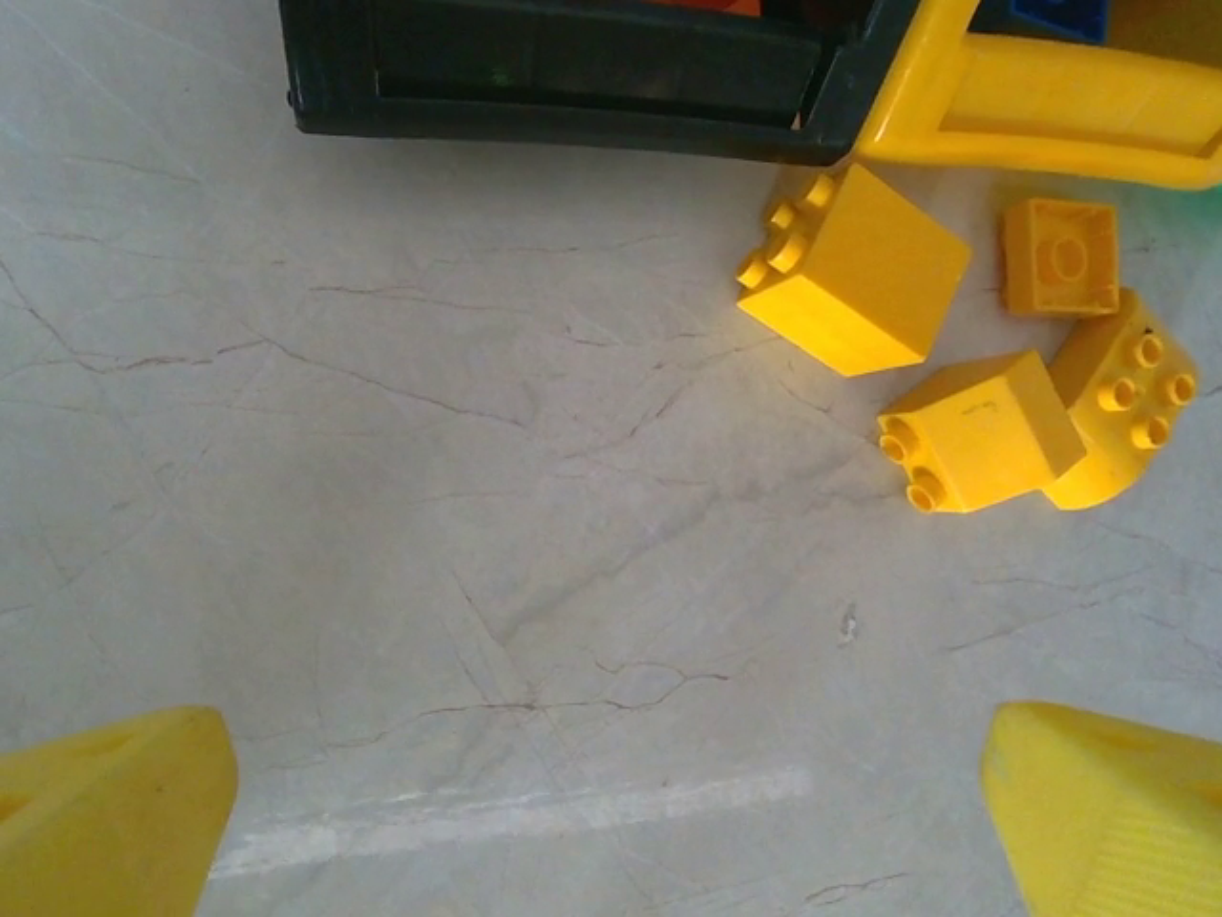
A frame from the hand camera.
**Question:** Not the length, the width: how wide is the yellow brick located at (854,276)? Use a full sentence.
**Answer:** To grasp the yellow brick located at (854,276), the gripper must open about 4.8 centimeters.

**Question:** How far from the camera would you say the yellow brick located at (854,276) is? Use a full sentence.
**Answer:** From the viewpoint of this photo, the yellow brick located at (854,276) is 17.0 centimeters away.

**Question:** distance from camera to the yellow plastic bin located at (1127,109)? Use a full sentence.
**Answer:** The photo places the yellow plastic bin located at (1127,109) at a depth of 18.1 centimeters.

